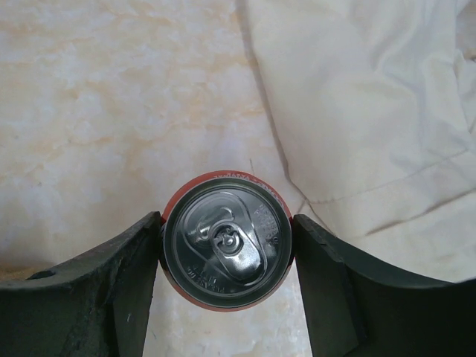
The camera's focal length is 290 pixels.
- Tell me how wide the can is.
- About 0.057 m.
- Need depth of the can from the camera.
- About 0.125 m.
